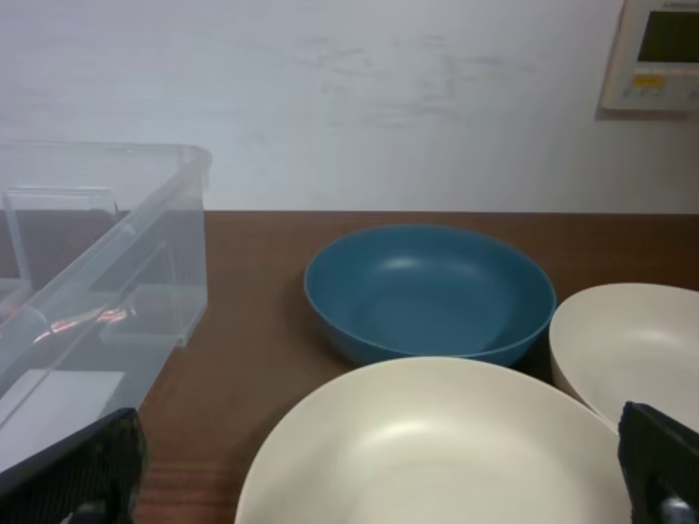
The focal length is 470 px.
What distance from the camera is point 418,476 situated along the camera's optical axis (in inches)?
10.84

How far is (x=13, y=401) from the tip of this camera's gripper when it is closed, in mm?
190

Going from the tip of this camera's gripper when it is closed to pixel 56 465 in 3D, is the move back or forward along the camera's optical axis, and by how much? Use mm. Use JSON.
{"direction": "back", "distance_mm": 22}

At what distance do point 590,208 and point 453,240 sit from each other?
0.289 meters

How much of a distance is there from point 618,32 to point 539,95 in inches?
4.13

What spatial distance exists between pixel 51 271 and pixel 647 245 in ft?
2.106

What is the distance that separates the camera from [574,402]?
0.263 meters

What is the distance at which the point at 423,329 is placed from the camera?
15.60 inches

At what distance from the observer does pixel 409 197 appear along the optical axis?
62.1cm

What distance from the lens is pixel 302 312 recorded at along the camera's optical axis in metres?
0.428

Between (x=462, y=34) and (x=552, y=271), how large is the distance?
0.929ft

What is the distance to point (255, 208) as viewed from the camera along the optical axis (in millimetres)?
628

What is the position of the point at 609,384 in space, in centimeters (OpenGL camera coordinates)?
(19.5, -9.2, -34.3)

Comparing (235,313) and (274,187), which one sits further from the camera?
(274,187)

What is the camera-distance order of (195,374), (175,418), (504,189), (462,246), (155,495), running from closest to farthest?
(155,495) < (175,418) < (195,374) < (462,246) < (504,189)

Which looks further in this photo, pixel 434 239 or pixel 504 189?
pixel 504 189

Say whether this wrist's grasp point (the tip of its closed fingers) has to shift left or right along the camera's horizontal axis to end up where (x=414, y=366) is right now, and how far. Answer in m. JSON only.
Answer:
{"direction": "right", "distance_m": 0.036}

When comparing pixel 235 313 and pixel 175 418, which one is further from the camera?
pixel 235 313

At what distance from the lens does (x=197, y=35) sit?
20.73 inches

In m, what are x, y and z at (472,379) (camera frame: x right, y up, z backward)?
(0.077, -0.073, -0.291)

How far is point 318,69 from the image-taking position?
543 millimetres

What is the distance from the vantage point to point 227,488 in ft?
0.900

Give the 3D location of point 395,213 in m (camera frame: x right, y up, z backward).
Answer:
(0.061, 0.065, -0.624)

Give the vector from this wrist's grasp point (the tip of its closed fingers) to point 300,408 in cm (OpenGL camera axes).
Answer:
(-3.1, -4.6, -16.5)

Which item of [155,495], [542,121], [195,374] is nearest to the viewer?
[155,495]

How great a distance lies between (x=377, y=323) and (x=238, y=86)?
334 mm
